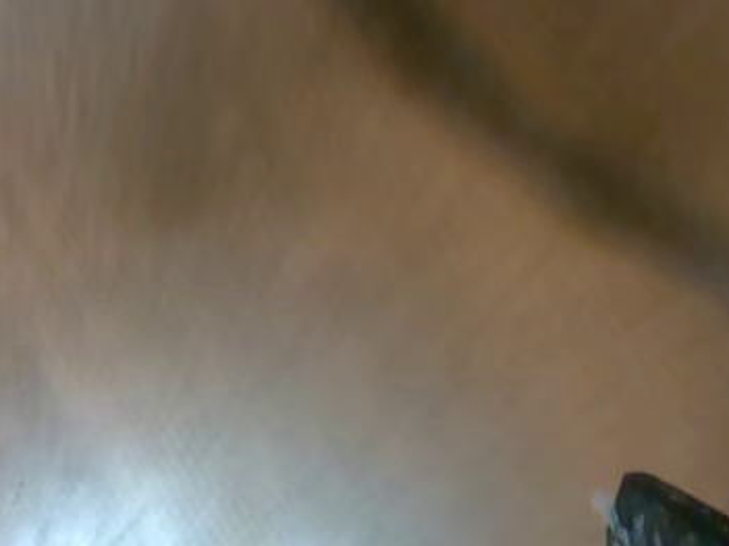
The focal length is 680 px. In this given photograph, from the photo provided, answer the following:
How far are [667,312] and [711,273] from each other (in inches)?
0.46

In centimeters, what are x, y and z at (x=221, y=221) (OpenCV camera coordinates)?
(-3.0, -1.1, 13.6)

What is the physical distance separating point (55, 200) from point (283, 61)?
55 millimetres

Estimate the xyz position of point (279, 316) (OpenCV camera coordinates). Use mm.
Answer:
(-18, 9, 141)

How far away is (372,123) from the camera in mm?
134

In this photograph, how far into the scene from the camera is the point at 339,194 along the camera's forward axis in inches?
5.38

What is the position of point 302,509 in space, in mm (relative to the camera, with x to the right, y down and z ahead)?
(-14, 53, 152)

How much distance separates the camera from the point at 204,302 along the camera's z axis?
14.0 centimetres

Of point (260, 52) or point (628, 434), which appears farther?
point (628, 434)

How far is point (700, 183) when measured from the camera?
0.142 metres

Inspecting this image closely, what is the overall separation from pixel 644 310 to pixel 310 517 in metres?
0.085

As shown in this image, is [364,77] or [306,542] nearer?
[364,77]

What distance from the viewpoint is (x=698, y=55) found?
0.446 feet

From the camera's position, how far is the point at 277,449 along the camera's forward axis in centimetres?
14.8

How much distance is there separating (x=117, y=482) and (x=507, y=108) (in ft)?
0.380

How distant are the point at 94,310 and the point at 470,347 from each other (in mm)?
80

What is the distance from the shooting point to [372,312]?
0.143 m

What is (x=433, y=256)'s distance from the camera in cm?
14.1

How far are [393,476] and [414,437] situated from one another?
1.0cm

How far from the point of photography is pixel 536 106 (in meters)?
0.136
